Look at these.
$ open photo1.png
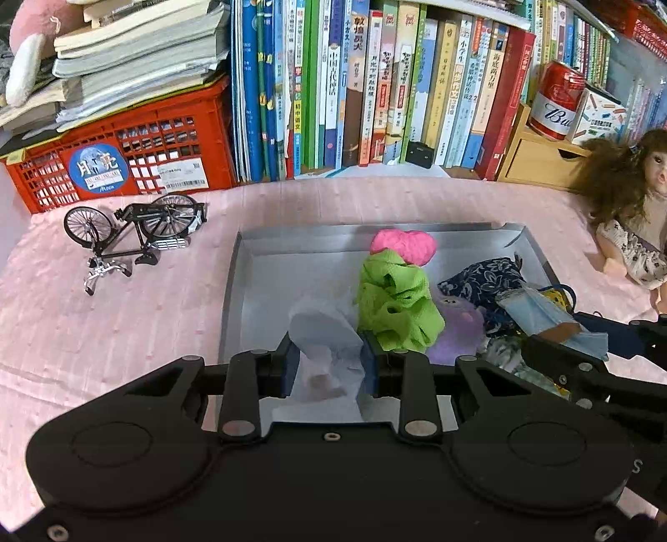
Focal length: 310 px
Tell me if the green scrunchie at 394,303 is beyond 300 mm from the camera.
nope
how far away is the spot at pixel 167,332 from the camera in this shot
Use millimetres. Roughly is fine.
240 mm
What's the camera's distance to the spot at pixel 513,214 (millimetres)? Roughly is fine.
359 mm
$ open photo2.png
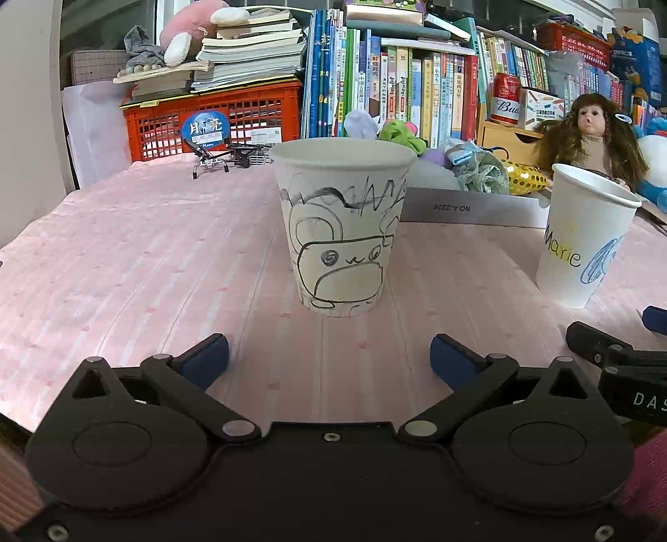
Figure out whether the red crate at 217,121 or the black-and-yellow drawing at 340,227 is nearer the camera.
the black-and-yellow drawing
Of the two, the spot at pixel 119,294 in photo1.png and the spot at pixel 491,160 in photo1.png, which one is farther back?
the spot at pixel 491,160 in photo1.png
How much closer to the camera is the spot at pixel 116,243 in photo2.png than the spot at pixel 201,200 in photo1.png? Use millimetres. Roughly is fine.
89 mm
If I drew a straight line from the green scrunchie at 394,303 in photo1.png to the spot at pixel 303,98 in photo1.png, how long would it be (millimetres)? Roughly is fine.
266 mm
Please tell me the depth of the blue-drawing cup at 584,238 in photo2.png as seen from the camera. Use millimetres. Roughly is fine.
154 mm
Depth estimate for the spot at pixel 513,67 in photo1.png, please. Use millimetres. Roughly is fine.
287 mm
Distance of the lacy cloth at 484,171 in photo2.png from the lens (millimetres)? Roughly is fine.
298 mm
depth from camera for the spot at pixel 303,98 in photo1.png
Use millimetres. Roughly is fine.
323 mm
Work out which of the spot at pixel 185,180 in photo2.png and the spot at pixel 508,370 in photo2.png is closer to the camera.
the spot at pixel 508,370 in photo2.png
